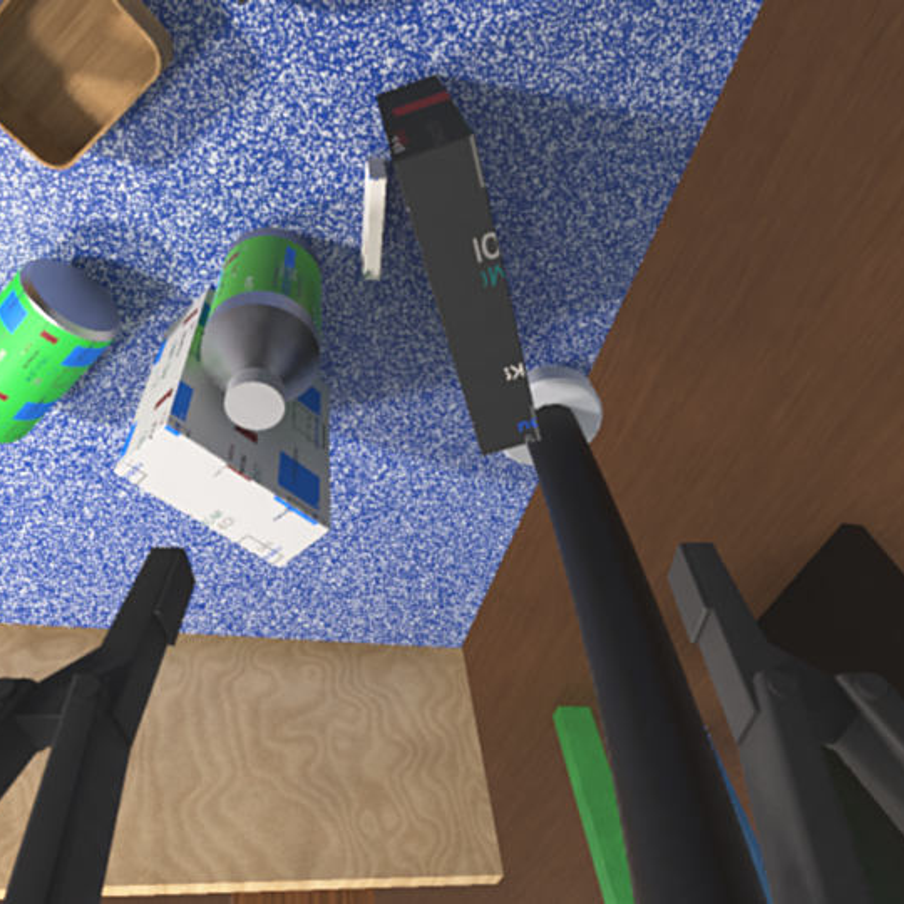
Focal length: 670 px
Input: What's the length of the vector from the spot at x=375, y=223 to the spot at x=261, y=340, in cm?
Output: 11
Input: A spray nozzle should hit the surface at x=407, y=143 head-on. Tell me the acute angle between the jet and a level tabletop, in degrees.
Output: 0
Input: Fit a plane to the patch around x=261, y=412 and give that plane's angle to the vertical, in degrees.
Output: 90
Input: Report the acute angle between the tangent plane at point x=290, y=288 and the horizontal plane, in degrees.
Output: 90
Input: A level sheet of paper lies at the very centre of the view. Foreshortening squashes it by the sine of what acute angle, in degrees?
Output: 50
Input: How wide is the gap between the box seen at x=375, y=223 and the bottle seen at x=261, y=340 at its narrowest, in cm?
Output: 3
